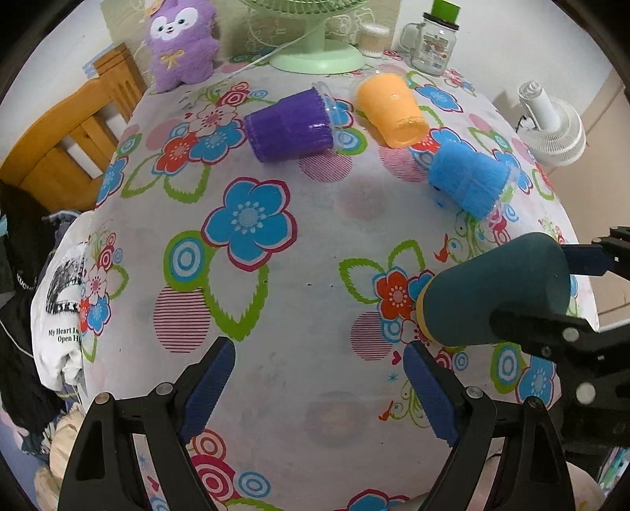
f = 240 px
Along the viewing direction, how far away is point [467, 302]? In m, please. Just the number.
0.118
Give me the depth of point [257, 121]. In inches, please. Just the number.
7.0
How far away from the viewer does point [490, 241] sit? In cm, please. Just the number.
20.8
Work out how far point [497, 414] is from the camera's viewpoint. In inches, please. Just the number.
2.2
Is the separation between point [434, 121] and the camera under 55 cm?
yes
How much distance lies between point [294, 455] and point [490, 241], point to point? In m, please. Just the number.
0.274
